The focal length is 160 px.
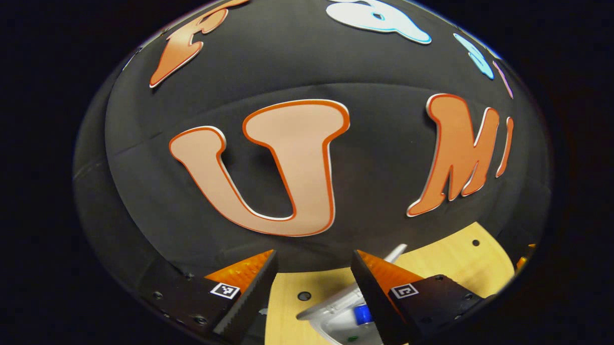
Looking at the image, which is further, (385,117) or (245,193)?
(245,193)

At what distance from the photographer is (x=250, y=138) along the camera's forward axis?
22.5 cm

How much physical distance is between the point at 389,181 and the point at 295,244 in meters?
0.292

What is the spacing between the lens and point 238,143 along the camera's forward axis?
0.246 meters

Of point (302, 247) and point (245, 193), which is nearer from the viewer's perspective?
point (245, 193)

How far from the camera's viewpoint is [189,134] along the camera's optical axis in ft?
0.749

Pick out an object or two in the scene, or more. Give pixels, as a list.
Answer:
- light wooden table [458,261]

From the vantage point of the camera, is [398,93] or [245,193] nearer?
[398,93]

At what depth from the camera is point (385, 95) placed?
0.662 feet

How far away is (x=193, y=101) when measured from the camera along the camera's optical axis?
0.205 meters

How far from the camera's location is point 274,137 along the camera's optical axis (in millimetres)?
226

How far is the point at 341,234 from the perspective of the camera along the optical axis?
14.30 inches

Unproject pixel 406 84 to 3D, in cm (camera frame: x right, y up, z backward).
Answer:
(16.1, 16.9, -18.9)

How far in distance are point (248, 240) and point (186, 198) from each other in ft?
0.662

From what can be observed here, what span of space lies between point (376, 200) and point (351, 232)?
12.3cm

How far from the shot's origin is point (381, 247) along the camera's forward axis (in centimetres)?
42.6

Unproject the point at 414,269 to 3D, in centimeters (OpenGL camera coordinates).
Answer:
(47.6, -48.0, -46.3)

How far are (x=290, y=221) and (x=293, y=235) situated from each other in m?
0.061
